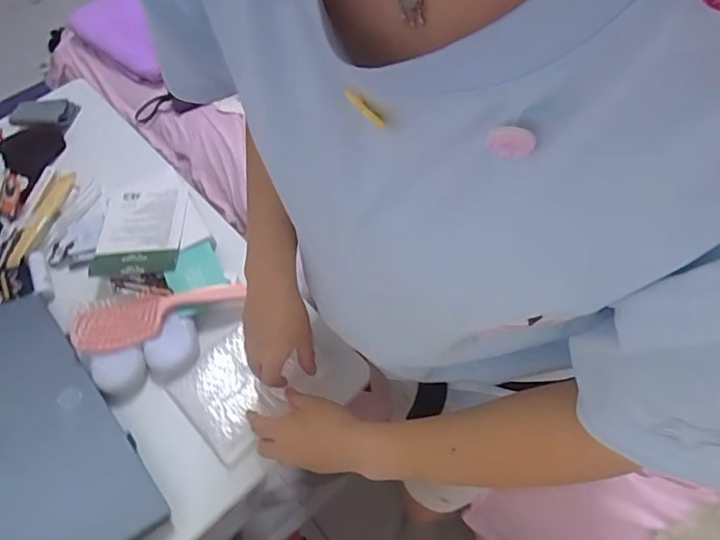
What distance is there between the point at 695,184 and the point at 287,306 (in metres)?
0.360

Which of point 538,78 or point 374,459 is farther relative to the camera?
point 374,459

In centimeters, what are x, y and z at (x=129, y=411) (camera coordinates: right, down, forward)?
(-26.3, 16.2, 56.9)

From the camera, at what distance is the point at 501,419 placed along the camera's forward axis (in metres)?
0.364

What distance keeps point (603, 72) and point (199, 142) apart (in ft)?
3.389

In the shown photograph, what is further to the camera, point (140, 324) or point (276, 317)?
point (140, 324)

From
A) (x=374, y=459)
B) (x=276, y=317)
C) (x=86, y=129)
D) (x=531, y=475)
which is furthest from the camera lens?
(x=86, y=129)

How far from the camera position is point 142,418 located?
1.848 ft

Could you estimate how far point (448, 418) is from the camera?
0.393 m

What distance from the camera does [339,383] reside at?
57.9 cm

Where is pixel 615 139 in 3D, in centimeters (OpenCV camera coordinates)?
(8.7, -4.4, 17.1)

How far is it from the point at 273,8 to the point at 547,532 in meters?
0.709

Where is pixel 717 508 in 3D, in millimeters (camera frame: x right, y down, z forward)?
(434, 289, 610)

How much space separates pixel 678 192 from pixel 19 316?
0.726m

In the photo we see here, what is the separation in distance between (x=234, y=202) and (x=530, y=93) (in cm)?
87.4

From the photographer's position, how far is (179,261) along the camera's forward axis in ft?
2.162

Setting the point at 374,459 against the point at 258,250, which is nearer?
the point at 374,459

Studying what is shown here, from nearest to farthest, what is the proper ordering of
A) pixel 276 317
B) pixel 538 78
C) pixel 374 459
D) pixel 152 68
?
pixel 538 78 < pixel 374 459 < pixel 276 317 < pixel 152 68

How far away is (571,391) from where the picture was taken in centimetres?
34.0

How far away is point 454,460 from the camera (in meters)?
0.370

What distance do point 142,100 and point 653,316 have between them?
1.214 meters

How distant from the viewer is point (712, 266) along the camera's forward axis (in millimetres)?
176

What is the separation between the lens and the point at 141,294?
0.650 m
